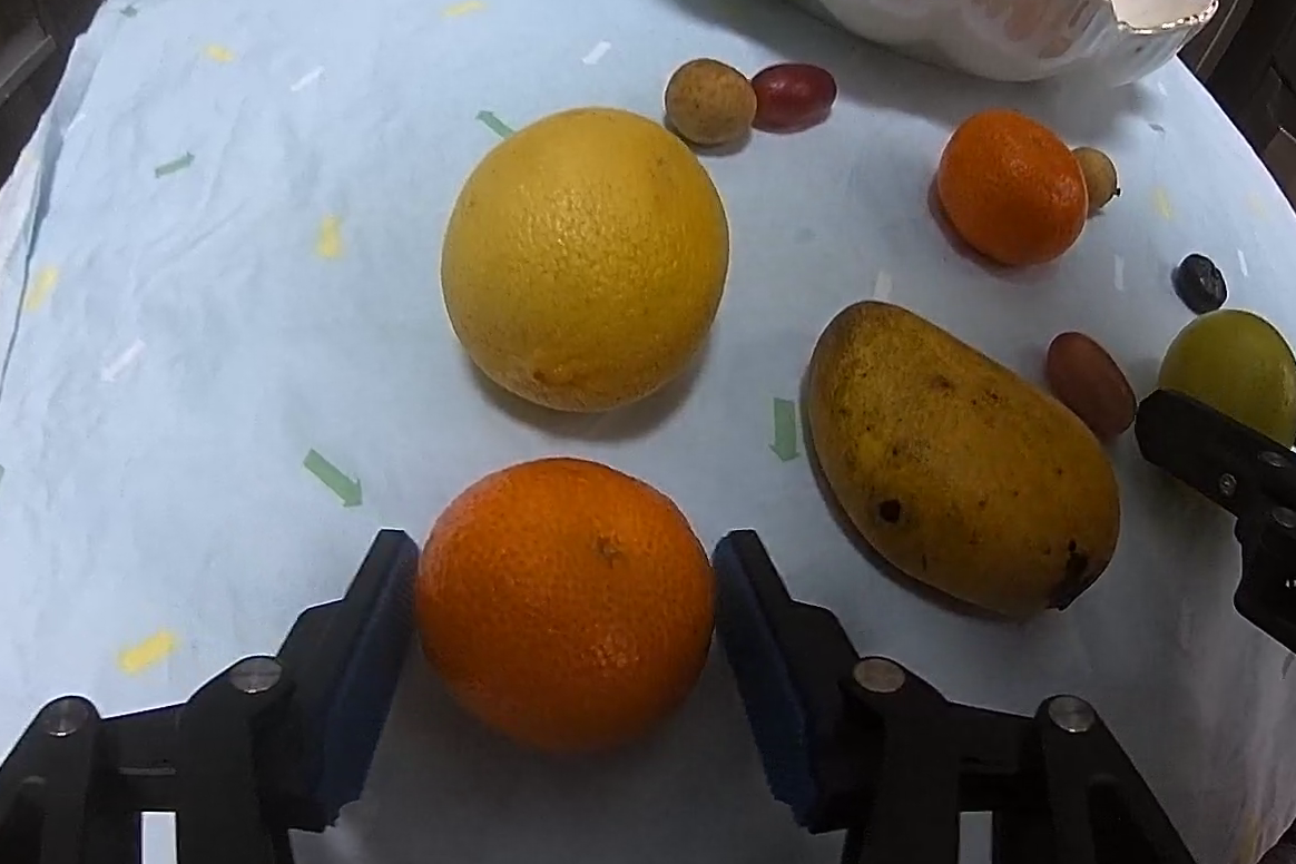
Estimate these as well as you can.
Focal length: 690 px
To place the lemon near (x=588, y=234) at the mango near (x=960, y=470), the robot would have to move it horizontally to the right in the image.
Toward the mango near (x=960, y=470), the lemon near (x=588, y=234) must move in the image in this vertical direction: down.
